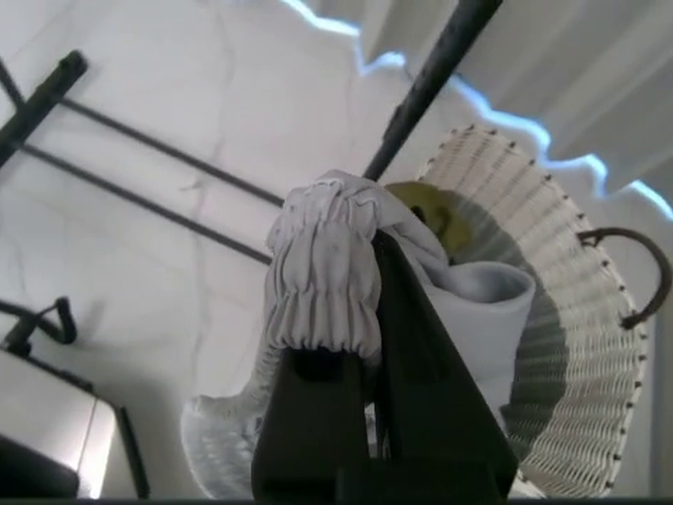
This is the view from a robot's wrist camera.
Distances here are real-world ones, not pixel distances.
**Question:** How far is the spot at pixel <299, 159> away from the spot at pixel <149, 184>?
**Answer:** About 35.7 centimeters

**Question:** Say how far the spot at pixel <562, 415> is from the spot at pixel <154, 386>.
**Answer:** About 71.1 centimeters

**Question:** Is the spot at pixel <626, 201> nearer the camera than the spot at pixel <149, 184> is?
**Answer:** No

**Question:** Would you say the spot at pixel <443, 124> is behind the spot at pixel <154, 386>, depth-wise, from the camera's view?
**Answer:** Yes

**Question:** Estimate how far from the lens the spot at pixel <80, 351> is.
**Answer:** About 84.2 centimeters

